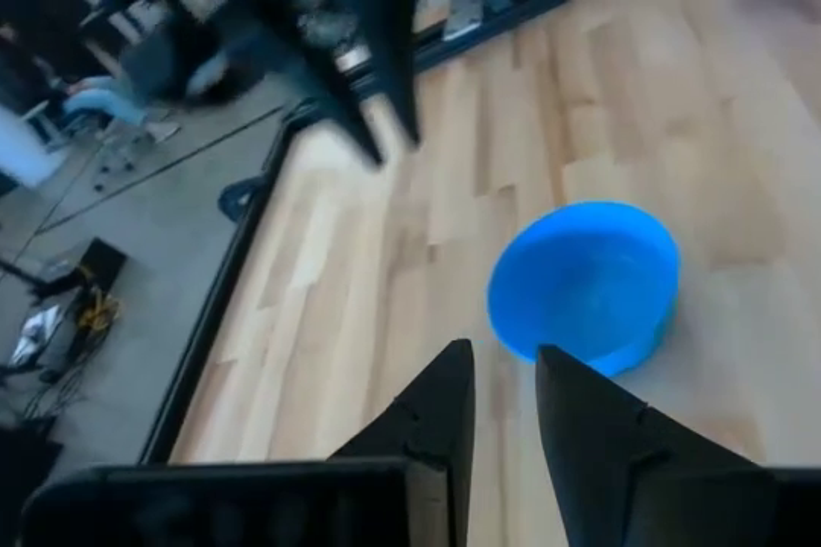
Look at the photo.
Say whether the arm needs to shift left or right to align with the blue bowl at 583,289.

right

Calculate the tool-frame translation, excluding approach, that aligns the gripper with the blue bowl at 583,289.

0.070 m to the right, then 0.067 m down

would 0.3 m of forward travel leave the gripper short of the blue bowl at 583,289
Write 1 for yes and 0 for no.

0

